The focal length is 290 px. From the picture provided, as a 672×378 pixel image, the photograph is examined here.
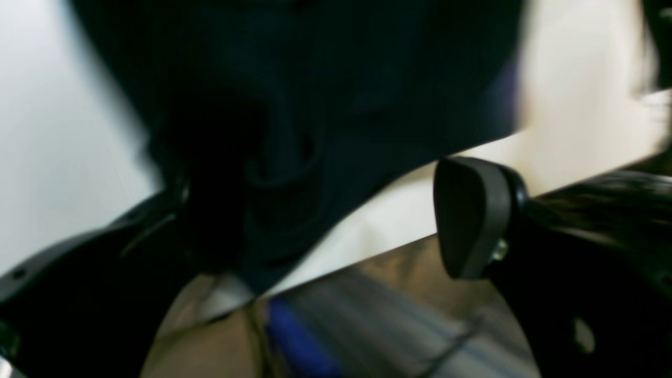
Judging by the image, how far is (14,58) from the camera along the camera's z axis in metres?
0.093

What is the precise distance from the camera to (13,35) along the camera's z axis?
91mm
